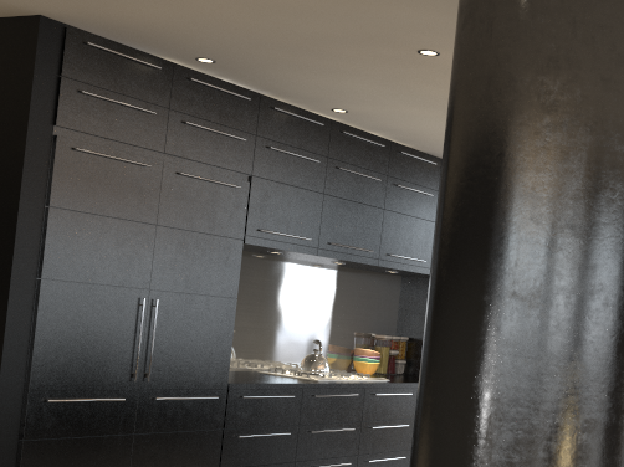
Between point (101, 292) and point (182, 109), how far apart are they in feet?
3.58

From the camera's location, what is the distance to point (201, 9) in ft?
15.7

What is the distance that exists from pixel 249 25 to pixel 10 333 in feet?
5.85

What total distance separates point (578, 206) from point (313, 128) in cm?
372

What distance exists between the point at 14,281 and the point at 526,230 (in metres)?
2.75

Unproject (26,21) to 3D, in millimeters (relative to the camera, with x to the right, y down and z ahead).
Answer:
(-1304, -972, 5327)

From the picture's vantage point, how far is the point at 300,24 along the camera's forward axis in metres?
4.83

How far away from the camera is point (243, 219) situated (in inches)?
254

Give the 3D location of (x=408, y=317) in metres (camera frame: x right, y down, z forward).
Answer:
(0.80, 0.70, 9.09)

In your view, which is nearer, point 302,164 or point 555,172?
point 555,172

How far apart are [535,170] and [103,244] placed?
2.83m

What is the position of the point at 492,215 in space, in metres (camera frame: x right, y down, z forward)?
(0.57, -0.06, 3.40)

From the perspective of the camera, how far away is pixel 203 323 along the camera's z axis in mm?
6217

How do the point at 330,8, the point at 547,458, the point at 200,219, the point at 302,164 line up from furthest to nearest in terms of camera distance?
the point at 302,164 > the point at 200,219 > the point at 330,8 > the point at 547,458

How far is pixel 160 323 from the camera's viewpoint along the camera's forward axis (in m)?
5.95

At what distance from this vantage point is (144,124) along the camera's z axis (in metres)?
5.80

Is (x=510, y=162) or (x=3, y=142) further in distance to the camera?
(x=3, y=142)

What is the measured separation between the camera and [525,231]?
3.36 meters

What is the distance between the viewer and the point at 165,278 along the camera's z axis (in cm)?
597

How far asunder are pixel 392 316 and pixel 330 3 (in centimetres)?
495

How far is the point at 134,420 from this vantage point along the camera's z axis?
5.83 metres

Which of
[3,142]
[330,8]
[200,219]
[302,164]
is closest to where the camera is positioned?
[330,8]

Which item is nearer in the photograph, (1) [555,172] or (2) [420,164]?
(1) [555,172]
